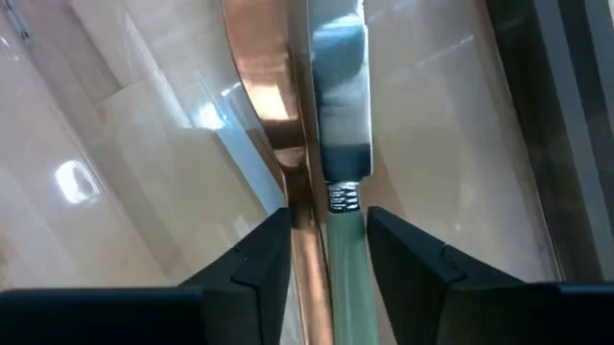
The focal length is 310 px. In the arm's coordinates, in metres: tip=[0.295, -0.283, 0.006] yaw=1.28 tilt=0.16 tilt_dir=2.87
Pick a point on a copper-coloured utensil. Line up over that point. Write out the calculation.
Copper-coloured utensil: pixel (274, 106)
Spot straight below the gripper: (335, 224)
Error right in the picture ≈ -0.022 m
Error up in the picture ≈ 0.041 m
Picture right, in the arm's axes = (cos(yaw), sin(yaw)) = (cos(1.28), sin(1.28)) = (0.287, 0.958)
Picture up, in the arm's axes = (-sin(yaw), cos(yaw)) = (-0.958, 0.287)
Move = error right · picture right + error up · picture up = -0.022 · (0.287, 0.958) + 0.041 · (-0.958, 0.287) = (-0.046, -0.009) m
Target = tip + move = (0.295, -0.283) + (-0.046, -0.009) = (0.249, -0.292) m
Length of the move = √((-0.046)² + (-0.009)²) = 0.047 m
Lined up before the move (within 0.02 m)? 0.047 ≥ 0.02, so no
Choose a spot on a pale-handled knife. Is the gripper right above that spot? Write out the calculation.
Pale-handled knife: pixel (345, 135)
Spot straight below the gripper: (335, 224)
Error right in the picture ≈ 0.003 m
Error up in the picture ≈ 0.031 m
Picture right, in the arm's axes = (cos(yaw), sin(yaw)) = (cos(1.28), sin(1.28)) = (0.287, 0.958)
Picture up, in the arm's axes = (-sin(yaw), cos(yaw)) = (-0.958, 0.287)
Move = error right · picture right + error up · picture up = 0.003 · (0.287, 0.958) + 0.031 · (-0.958, 0.287) = (-0.029, 0.012) m
Target = tip + move = (0.295, -0.283) + (-0.029, 0.012) = (0.266, -0.271) m
Length of the move = √((-0.029)² + 0.012²) = 0.031 m
Lined up (within 0.02 m)? 0.031 ≥ 0.02, so no
